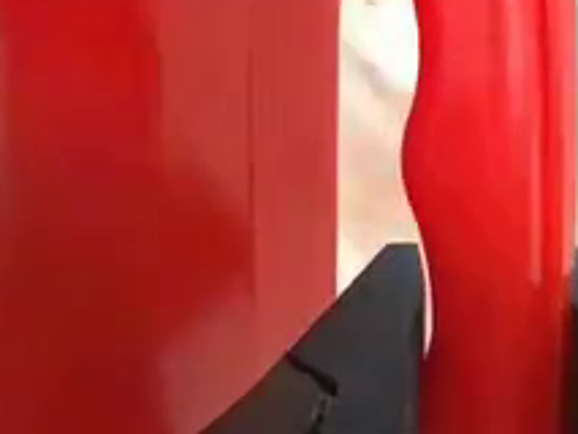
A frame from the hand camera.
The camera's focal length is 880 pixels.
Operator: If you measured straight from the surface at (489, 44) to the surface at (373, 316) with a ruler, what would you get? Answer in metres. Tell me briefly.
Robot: Straight line: 0.032 meters.
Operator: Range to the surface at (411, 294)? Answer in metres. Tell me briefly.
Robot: It's about 0.089 meters away.
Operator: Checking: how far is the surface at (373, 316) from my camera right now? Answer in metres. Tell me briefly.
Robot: That's 0.083 meters.
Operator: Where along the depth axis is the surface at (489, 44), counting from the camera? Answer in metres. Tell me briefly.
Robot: 0.092 meters, roughly.
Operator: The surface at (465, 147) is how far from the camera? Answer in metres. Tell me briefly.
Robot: I'd say 0.093 meters.
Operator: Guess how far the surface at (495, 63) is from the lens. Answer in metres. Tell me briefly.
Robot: 0.091 meters from the camera.
